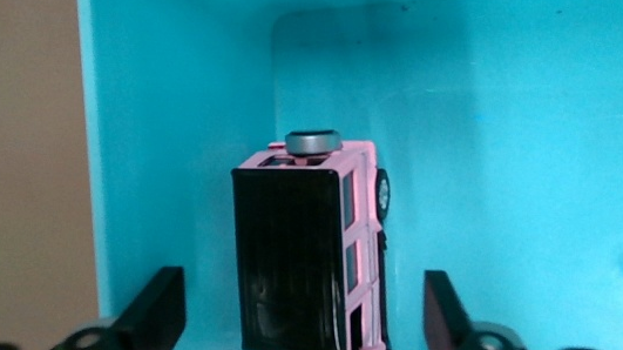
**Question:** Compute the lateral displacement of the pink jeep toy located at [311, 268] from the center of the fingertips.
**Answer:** right by 0.2 cm

